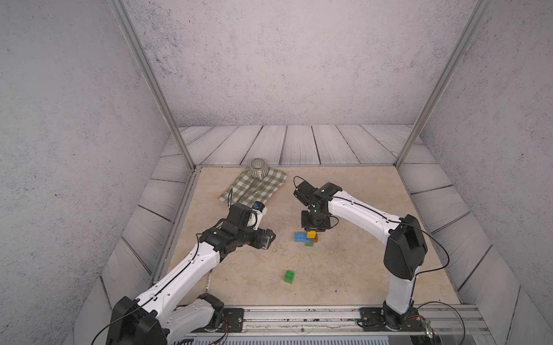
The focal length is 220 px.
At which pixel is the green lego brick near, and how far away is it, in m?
(289, 276), 0.812 m
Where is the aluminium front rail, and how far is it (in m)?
(272, 323), 0.751 m
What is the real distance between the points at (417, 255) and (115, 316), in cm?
63.2
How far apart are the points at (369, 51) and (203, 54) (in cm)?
63.5
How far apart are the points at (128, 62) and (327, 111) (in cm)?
80.6
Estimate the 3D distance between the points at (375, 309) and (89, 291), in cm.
88.9
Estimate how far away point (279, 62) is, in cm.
86.3
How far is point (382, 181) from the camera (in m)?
1.171
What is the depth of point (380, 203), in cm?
106.8
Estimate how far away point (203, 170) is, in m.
1.233
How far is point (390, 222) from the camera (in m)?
0.505
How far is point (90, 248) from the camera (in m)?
0.612
